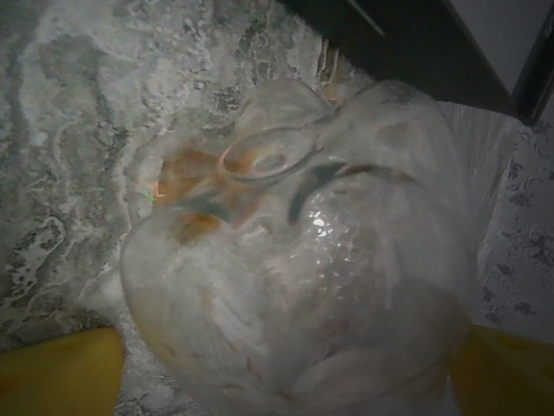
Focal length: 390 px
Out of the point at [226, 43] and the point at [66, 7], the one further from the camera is the point at [226, 43].
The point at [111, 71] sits 71 mm from the camera.
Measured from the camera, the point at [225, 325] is 69 mm away.
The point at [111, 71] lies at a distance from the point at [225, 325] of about 51 mm.
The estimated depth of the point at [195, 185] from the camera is 81 mm.
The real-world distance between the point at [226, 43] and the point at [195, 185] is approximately 32 mm.
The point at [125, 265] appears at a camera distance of 82 mm.
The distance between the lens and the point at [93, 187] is 77 mm.
